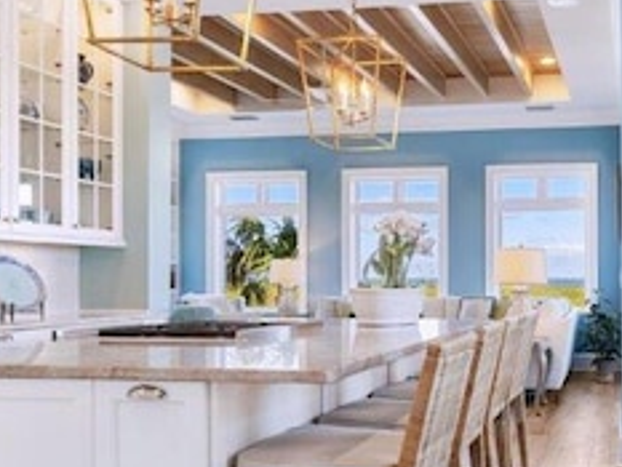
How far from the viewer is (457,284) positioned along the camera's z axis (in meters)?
9.53

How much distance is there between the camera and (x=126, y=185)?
19.1 feet

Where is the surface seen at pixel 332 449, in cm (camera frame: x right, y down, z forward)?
(6, 54, 213)

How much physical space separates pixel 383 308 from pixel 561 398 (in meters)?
4.45

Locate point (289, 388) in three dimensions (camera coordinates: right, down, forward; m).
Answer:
(-0.05, 0.45, 2.53)

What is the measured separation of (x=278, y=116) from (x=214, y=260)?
1982 mm

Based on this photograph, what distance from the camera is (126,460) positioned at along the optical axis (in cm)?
212

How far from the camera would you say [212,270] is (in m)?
10.8

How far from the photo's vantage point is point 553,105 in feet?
28.6

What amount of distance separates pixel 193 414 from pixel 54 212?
343 cm

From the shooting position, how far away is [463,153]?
9.57 m

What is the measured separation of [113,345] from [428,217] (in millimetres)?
7256

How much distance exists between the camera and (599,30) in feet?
20.2

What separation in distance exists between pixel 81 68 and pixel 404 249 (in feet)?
9.48

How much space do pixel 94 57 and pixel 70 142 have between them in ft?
2.04

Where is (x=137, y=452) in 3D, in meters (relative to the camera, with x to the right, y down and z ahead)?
(-0.38, 0.51, 2.11)

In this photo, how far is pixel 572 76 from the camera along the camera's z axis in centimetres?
746

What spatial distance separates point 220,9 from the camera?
6.34 metres
